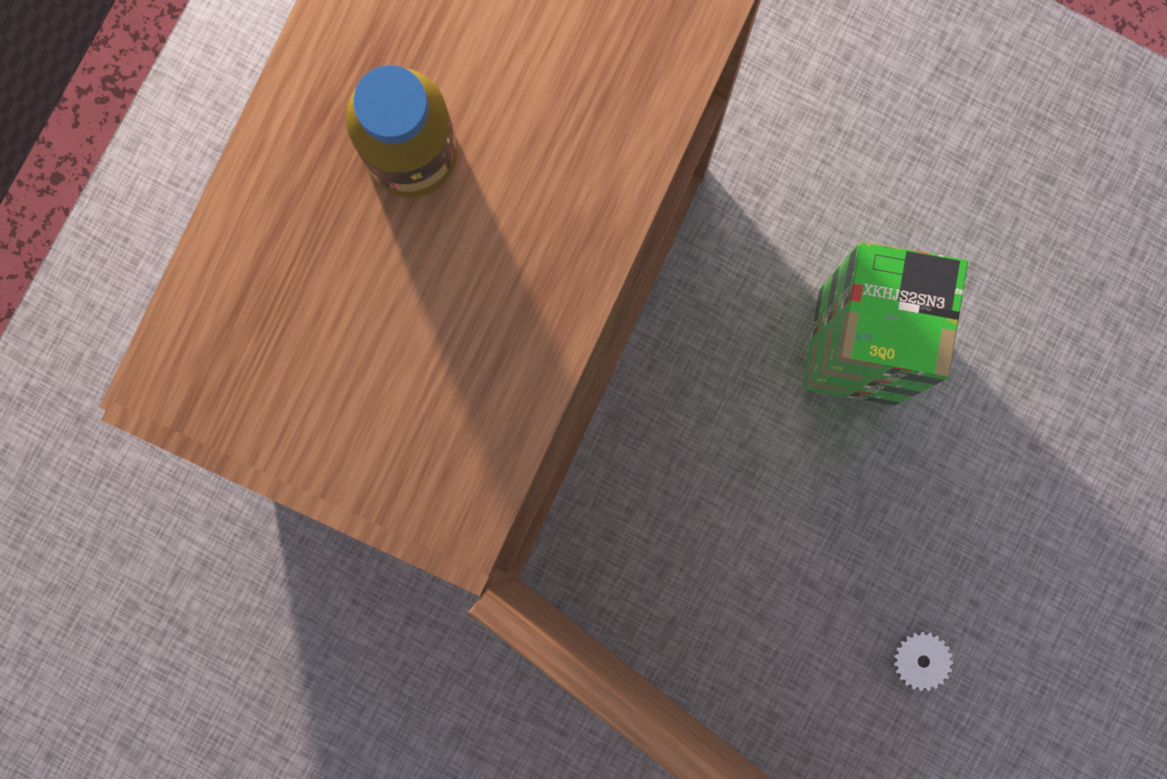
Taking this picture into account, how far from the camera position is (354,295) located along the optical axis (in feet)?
2.876

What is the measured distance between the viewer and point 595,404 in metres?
1.331

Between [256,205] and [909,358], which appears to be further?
[909,358]

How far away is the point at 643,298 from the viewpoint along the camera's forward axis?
1338 mm

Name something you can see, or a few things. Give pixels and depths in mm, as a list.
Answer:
- bottle (402, 130): 786 mm
- box (885, 324): 1143 mm

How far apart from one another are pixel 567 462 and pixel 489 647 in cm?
13.9

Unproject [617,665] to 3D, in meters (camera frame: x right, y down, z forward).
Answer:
(0.021, 0.168, 1.167)

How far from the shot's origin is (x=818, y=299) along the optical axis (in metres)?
1.341

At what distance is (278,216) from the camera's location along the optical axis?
880 millimetres

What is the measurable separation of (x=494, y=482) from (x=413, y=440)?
0.042 metres

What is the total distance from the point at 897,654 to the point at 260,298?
0.610 m

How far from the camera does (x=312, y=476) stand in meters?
0.869

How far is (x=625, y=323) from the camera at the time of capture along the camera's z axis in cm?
133.6

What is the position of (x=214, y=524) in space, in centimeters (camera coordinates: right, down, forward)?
(-25.7, 9.4, 133.3)

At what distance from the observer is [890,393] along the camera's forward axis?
4.178 ft

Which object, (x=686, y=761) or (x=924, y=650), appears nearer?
(x=686, y=761)

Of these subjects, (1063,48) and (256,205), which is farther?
(1063,48)

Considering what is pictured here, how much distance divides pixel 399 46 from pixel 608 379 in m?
0.482
